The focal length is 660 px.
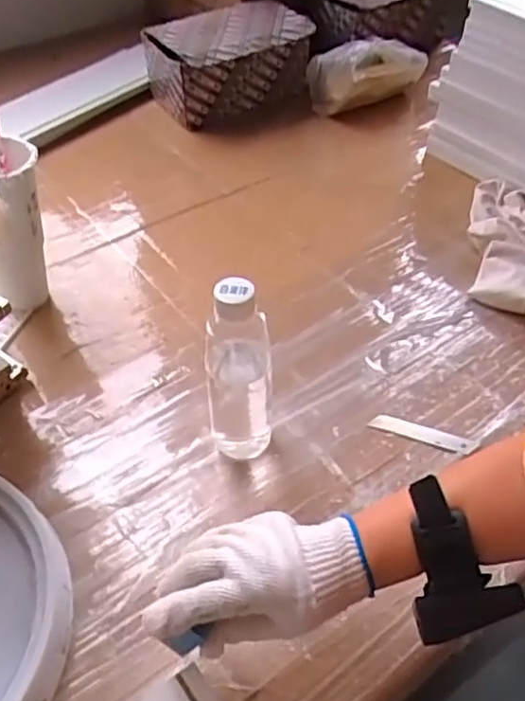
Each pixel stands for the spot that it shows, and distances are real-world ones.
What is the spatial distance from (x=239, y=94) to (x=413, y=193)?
0.390 metres

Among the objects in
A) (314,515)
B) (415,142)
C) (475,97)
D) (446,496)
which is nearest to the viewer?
(446,496)

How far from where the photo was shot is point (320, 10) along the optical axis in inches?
49.42

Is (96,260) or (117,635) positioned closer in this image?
(117,635)

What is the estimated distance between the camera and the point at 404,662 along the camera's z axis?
1.650ft

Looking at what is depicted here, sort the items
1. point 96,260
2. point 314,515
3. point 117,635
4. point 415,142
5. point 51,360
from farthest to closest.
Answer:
point 415,142, point 96,260, point 51,360, point 314,515, point 117,635

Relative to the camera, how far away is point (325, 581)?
44.4cm

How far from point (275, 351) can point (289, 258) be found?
0.583 ft

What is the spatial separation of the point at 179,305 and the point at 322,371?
206 millimetres

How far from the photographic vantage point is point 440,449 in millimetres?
646

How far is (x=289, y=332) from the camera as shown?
2.588 ft

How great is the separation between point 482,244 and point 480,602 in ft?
1.701

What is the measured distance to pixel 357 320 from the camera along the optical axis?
0.783 m

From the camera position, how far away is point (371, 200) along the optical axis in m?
1.013

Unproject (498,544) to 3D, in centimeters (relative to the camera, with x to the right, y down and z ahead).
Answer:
(15.4, 12.7, 43.8)

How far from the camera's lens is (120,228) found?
922mm

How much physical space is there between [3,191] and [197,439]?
317 millimetres

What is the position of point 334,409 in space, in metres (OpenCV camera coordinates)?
(0.074, 0.061, 0.681)

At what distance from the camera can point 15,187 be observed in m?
0.671

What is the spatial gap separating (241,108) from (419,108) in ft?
1.032

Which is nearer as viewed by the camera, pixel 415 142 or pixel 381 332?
pixel 381 332

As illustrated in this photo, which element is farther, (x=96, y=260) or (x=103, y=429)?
(x=96, y=260)

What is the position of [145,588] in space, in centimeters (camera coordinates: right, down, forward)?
(-9.7, 19.6, 54.0)
